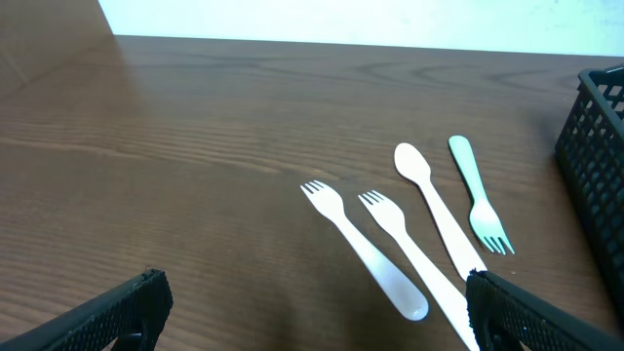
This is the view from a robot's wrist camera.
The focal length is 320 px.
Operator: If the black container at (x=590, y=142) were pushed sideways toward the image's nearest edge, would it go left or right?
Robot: Right
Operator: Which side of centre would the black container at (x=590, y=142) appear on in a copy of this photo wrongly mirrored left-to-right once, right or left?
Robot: Left
